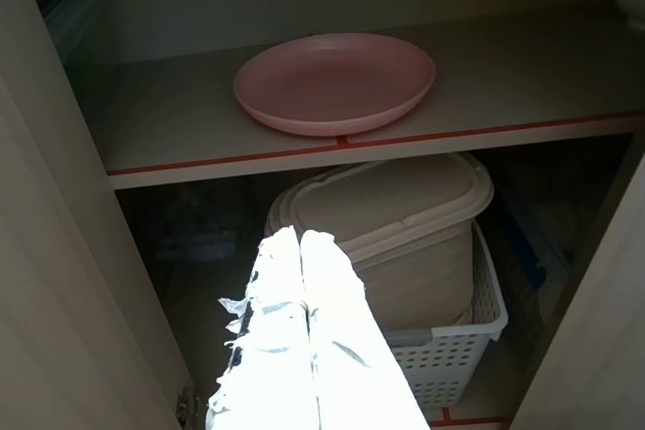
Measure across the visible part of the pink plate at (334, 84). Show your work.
Physical span ≈ 19.6 cm
Edge pixels: (234, 91), (434, 78)
Apparent span = √((434 − 234)² + (91 − 78)²) = 200 px
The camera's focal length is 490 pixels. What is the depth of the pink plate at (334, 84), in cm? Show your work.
Depth = focal length × physical span ÷ apparent span = 490 × 19.6 ÷ 200 = 48.0 cm
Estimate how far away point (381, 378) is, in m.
0.08
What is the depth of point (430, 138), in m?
0.44
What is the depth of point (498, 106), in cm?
46.2
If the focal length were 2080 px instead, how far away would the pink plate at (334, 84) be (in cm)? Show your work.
Depth = focal length × physical span ÷ apparent span = 2080 × 19.6 ÷ 200 = 203.8 cm
